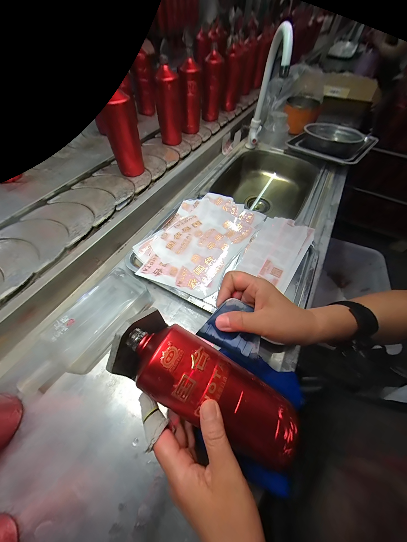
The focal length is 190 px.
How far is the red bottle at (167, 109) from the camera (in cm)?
62.4
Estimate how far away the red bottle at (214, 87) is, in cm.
74.0
